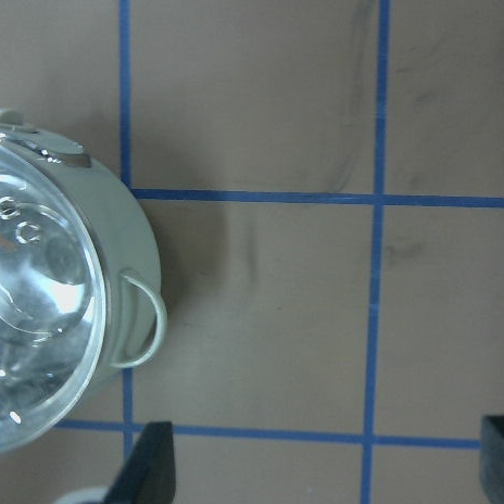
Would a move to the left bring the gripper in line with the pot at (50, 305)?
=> yes
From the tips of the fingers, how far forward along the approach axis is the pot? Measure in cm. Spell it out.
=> twenty-eight centimetres
